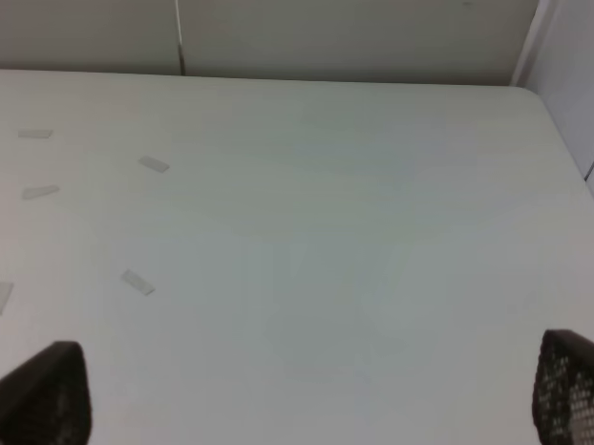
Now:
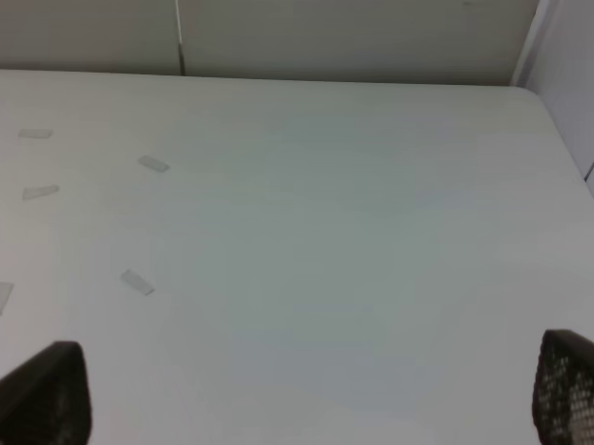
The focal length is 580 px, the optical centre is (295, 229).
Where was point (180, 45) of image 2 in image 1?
[179, 45]
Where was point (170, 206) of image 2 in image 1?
[170, 206]
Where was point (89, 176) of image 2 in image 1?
[89, 176]
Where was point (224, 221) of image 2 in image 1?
[224, 220]
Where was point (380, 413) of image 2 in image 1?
[380, 412]
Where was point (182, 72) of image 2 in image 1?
[183, 72]
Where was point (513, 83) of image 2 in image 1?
[513, 83]
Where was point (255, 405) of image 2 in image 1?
[255, 405]
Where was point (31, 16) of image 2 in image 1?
[30, 16]
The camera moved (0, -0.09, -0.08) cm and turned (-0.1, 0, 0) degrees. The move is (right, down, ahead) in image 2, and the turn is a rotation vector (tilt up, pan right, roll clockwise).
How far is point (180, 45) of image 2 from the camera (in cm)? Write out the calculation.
In image 1: (179, 45)
Lens distortion: small
Corrected for the turn = (179, 45) rotated by (0.1, 0, 0) degrees = (179, 44)
Shift in x = 179 - 180 = -1 px, too small to triangulate
Depth ~ 68.8 cm
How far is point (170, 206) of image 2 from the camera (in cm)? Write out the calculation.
In image 1: (170, 206)
Lens distortion: small
Corrected for the turn = (170, 206) rotated by (0.1, 0, 0) degrees = (170, 205)
Shift in y = 205 - 206 = -1 px, too small to triangulate
Depth ~ 53.3 cm
